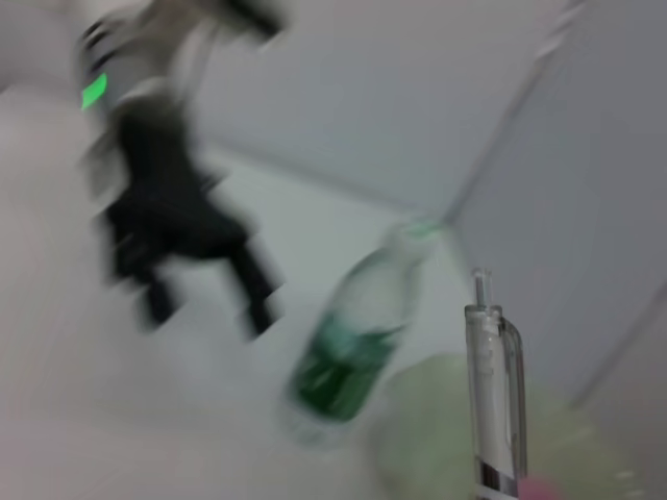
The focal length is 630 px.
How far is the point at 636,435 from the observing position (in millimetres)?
504

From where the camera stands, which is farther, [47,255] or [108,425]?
[47,255]

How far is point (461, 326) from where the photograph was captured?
739 millimetres

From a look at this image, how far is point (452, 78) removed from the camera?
0.828 m

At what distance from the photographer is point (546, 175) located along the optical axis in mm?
706

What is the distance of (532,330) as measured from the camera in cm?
67.3

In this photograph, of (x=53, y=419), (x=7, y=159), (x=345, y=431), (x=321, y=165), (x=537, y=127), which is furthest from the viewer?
(x=321, y=165)

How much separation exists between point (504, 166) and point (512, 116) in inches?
2.80

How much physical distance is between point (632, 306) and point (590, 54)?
0.976 feet

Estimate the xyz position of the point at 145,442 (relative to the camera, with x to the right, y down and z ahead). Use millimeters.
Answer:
(-131, 129, 429)

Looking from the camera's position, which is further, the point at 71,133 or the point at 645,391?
the point at 71,133

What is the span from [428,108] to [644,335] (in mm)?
434

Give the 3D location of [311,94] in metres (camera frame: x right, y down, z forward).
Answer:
(-0.038, -0.204, 0.818)

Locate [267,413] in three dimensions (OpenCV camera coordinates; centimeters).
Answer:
(-5.7, 12.7, 49.6)

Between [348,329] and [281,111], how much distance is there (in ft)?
1.543

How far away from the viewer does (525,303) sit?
69.8 centimetres

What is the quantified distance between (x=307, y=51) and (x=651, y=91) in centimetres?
39.7

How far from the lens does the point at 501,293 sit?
0.752 metres

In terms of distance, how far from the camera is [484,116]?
0.862 metres

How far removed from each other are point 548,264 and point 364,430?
28.6 centimetres

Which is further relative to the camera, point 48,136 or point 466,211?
point 466,211

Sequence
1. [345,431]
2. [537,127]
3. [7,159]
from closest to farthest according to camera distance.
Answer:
[345,431] → [7,159] → [537,127]

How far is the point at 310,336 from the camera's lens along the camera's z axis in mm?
604
